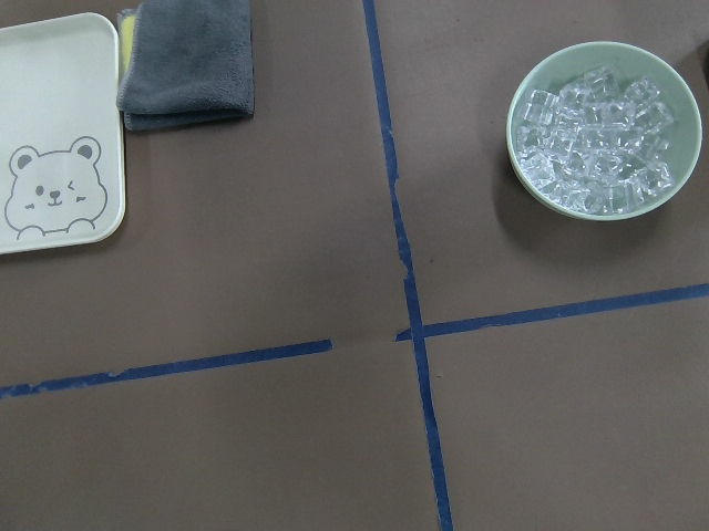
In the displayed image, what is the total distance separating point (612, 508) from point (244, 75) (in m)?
0.465

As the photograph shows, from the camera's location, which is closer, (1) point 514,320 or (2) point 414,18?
(1) point 514,320

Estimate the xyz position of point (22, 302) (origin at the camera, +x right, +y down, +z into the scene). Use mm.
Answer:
(-305, 35, 467)

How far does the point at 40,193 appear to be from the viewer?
0.477m

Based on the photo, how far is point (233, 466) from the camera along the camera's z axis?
426 millimetres

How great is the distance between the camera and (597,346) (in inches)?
15.96

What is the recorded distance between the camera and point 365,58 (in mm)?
460

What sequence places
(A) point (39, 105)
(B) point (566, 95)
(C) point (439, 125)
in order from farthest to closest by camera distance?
1. (A) point (39, 105)
2. (C) point (439, 125)
3. (B) point (566, 95)

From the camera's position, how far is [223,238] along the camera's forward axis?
1.487 feet

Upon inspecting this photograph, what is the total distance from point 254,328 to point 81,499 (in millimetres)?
209

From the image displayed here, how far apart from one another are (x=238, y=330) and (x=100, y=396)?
0.447ft

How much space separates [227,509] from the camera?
422 millimetres

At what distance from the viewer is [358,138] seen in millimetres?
451

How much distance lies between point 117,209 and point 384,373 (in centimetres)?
27.9

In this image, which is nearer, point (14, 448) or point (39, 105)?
point (14, 448)

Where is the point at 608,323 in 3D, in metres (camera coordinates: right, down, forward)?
(0.201, 0.048, 0.407)

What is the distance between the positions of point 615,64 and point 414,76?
0.522ft

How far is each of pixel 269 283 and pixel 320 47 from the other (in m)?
0.220

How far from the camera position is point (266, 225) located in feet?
1.476

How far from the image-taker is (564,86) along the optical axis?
1.309ft

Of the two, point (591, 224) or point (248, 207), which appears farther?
point (248, 207)

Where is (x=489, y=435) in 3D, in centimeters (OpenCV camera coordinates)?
(10.6, 13.6, 40.6)

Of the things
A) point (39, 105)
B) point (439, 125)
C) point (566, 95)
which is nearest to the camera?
point (566, 95)
